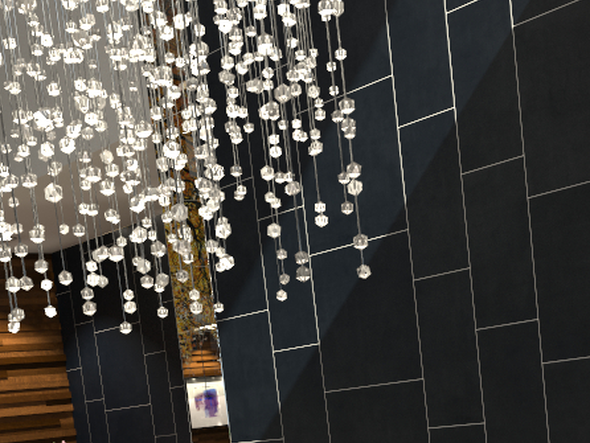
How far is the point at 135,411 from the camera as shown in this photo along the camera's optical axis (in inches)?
316

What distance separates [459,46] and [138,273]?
4.15 metres

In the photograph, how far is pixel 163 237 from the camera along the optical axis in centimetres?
779

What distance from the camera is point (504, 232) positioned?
13.5 feet

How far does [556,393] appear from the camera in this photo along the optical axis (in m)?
3.91

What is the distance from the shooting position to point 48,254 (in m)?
8.82

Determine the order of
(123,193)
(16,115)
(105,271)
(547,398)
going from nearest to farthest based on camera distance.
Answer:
(16,115)
(547,398)
(123,193)
(105,271)

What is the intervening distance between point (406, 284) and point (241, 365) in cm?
105

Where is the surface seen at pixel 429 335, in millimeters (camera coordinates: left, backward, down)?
(-505, -4349, 413)

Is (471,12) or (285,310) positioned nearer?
(471,12)

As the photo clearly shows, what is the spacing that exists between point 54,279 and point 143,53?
5.61 metres

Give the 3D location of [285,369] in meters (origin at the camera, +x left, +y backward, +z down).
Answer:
(0.04, -4.95, 0.62)

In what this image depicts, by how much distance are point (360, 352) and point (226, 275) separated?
0.89 meters

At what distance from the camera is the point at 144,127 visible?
316 centimetres

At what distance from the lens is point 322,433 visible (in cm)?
477

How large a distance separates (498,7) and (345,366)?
4.69 ft

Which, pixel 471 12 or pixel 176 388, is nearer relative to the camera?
pixel 471 12

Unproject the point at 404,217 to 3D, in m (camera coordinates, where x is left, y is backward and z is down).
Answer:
(-0.41, -4.47, -0.01)

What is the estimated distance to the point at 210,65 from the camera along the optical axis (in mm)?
5345

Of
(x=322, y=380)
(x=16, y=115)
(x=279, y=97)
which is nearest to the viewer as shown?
(x=279, y=97)

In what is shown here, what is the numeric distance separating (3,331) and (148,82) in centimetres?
466

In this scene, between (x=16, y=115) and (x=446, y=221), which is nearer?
(x=16, y=115)

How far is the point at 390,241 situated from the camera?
178 inches
